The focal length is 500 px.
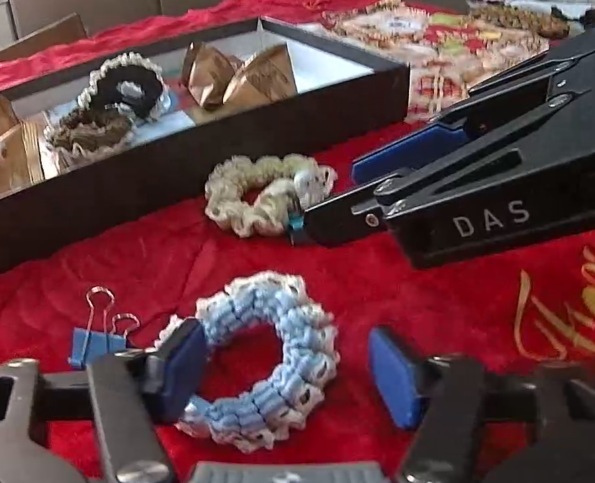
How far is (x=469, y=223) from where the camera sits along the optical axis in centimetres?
12.2

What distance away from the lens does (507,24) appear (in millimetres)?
575

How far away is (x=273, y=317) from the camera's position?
156mm

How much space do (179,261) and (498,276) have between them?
0.146m

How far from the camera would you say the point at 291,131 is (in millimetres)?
283

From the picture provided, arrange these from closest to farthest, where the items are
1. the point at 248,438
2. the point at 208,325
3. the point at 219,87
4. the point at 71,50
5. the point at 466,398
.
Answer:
the point at 466,398
the point at 248,438
the point at 208,325
the point at 219,87
the point at 71,50

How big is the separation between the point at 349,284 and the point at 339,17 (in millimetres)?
455

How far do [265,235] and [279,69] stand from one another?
0.138 meters

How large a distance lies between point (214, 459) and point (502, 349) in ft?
0.362

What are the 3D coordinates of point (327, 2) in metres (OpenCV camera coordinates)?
(0.044, -0.334, 0.633)

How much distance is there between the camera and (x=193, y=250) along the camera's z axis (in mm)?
234

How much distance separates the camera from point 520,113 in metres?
0.172

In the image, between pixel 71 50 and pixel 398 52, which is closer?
pixel 398 52

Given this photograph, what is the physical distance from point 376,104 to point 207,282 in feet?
0.547

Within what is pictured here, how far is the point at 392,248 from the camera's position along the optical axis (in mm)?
224

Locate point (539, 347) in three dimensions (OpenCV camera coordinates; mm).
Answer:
(93, 42, 170)

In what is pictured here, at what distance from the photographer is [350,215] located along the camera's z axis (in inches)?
7.16

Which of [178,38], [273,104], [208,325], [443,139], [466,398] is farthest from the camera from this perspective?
[178,38]

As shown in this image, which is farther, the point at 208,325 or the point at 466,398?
the point at 208,325

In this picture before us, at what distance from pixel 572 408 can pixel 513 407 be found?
12 millimetres

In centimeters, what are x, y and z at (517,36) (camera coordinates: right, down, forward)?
(25.0, -22.8, 48.3)

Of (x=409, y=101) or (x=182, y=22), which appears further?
(x=182, y=22)

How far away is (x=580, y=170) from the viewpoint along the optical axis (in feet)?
0.314
